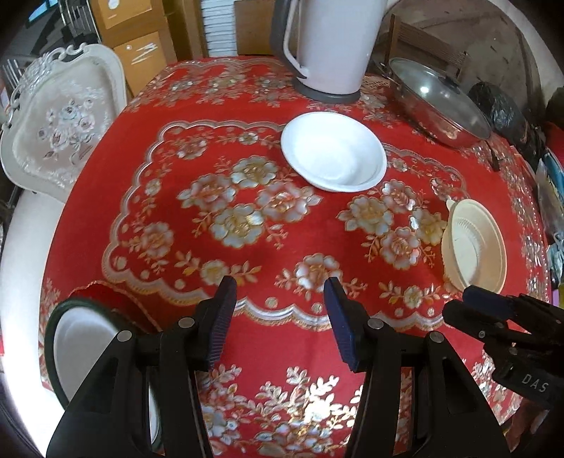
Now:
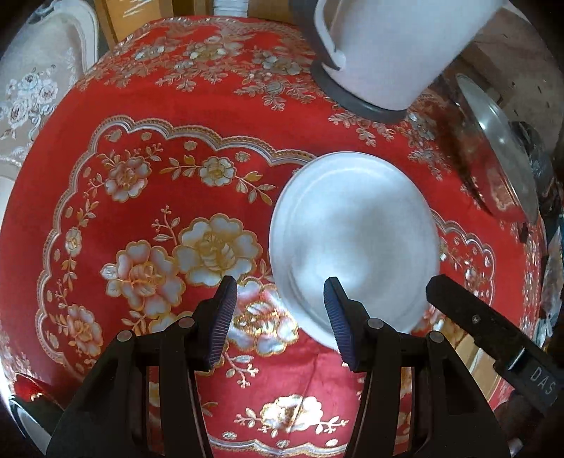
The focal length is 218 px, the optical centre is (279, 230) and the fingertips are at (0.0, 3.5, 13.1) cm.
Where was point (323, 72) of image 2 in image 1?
[299, 82]
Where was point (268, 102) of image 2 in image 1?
[269, 104]
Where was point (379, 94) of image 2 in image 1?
[335, 86]
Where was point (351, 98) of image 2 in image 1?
[319, 94]
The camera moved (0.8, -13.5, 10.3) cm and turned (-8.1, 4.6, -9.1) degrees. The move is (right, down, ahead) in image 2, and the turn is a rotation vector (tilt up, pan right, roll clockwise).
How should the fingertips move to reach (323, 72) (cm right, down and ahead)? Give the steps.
Match in image 1: (299, 82)
Lens distortion: too large to triangulate
Estimated depth ≈ 20.0 cm
Right of the camera ≈ 5.1 cm
Down from the camera ≈ -18.4 cm
Offset = (right, down, depth) − fingertips = (5.1, -18.4, 20.0) − (0.0, 3.5, 13.1) = (5.1, -21.9, 6.9) cm
Between the fingers? no
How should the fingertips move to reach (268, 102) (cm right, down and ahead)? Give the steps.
Match in image 1: (269, 104)
Lens distortion: too large to triangulate
Estimated depth ≈ 19.3 cm
Right of the camera ≈ -1.2 cm
Down from the camera ≈ -13.0 cm
Offset = (right, down, depth) − fingertips = (-1.2, -13.0, 19.3) − (0.0, 3.5, 13.1) = (-1.2, -16.5, 6.2) cm
Between the fingers? no
